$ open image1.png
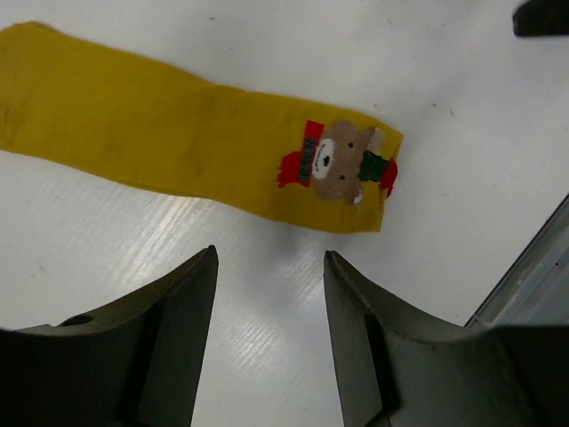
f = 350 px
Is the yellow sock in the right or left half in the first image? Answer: Left.
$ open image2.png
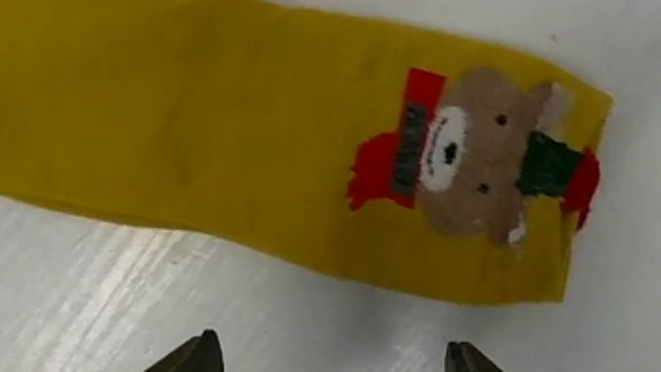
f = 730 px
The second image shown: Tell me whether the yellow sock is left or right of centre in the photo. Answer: Left.
